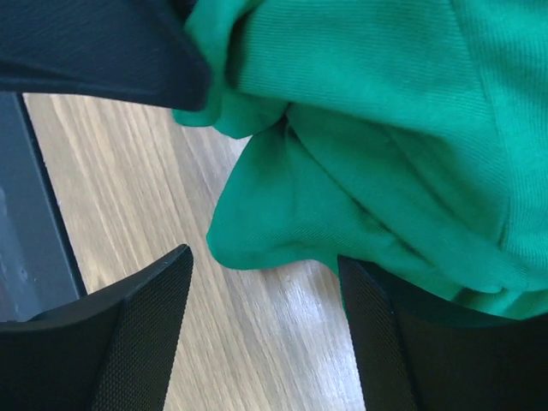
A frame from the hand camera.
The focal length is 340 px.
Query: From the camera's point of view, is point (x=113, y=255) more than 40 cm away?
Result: No.
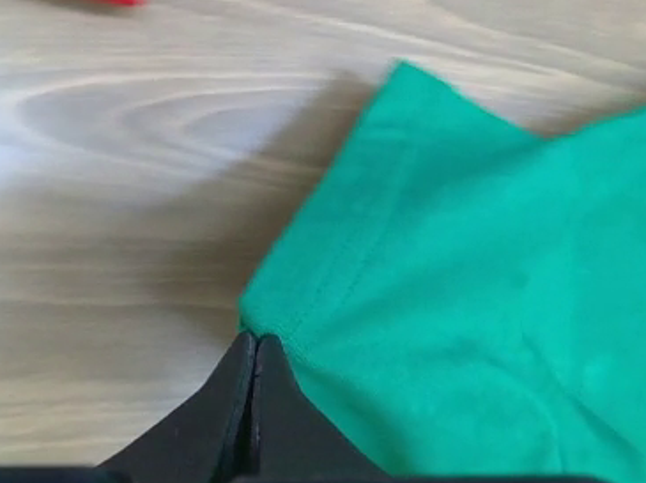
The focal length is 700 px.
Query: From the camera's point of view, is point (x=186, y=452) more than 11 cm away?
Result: No.
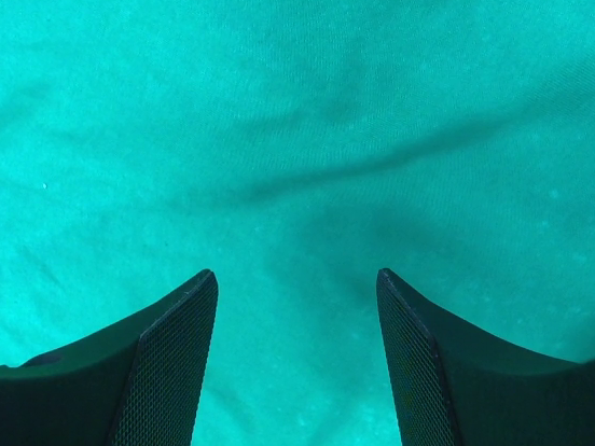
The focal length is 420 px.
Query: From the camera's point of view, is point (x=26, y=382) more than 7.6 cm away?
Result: No.
